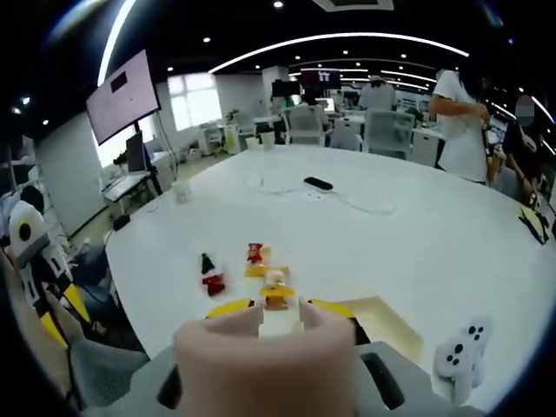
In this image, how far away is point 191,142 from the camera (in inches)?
171.04

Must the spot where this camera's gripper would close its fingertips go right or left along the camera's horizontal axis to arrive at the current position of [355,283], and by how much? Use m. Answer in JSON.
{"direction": "right", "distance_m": 0.124}

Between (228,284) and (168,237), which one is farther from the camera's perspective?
(168,237)

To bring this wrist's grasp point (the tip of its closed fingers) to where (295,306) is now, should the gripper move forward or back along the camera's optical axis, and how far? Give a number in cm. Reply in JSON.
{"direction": "forward", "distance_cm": 15.5}

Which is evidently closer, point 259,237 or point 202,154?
point 259,237

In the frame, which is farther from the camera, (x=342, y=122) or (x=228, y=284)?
(x=342, y=122)

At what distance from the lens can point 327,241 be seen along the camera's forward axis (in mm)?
403

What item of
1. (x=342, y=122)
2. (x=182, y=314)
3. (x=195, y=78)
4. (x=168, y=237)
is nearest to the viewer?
(x=182, y=314)

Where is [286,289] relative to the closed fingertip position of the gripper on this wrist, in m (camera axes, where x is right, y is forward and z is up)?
(-0.004, 0.146, -0.062)

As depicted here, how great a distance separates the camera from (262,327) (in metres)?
0.253

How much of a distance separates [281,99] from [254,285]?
411.2 centimetres

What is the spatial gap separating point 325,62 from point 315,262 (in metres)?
6.903

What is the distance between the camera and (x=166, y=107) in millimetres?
3450

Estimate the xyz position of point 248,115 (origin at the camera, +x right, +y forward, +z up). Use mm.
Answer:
(-720, 3480, 2134)

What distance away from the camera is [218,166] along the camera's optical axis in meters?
0.993

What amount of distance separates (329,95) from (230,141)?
2.404 m

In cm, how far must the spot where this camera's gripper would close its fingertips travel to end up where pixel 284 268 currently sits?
19.8

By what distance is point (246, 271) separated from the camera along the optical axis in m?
0.352

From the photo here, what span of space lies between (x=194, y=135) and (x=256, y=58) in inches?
123.36

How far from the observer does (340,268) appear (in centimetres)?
33.6

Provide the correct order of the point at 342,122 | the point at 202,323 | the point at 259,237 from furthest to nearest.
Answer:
the point at 342,122
the point at 259,237
the point at 202,323

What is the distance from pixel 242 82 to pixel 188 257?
21.486 ft

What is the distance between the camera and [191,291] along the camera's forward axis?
12.59 inches

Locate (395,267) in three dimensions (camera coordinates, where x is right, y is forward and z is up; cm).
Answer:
(23.0, 31.0, -10.4)

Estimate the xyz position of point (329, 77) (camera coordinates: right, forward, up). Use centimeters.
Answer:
(73.5, 216.4, 211.4)

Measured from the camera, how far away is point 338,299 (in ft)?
0.920

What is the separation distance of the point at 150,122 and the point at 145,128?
20.5 cm
